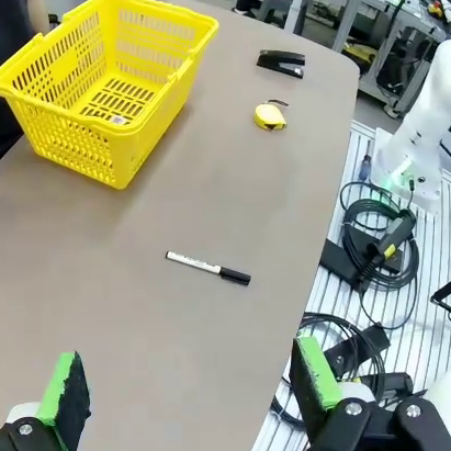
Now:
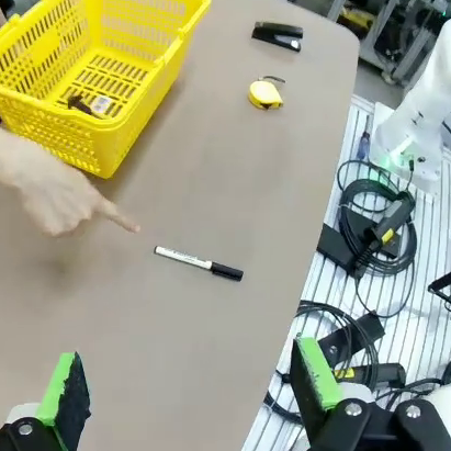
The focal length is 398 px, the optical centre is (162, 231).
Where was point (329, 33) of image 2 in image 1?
[330, 60]
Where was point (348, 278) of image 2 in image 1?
[352, 291]
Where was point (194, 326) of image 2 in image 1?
[204, 327]
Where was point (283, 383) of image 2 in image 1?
[291, 391]
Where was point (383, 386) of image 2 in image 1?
[390, 395]
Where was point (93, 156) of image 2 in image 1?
[110, 166]
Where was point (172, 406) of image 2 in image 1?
[182, 405]
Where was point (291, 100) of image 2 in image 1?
[294, 122]
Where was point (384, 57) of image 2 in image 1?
[386, 90]
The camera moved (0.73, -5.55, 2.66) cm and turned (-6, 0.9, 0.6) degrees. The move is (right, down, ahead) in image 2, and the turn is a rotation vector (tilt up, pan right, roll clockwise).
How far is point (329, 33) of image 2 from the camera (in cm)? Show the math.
Same point in image 1: (330, 60)
Lens distortion: too large to triangulate
Depth ≈ 88.3 cm
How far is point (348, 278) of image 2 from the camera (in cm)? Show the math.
Same point in image 1: (352, 291)
Lens distortion: too large to triangulate
Depth ≈ 75.9 cm
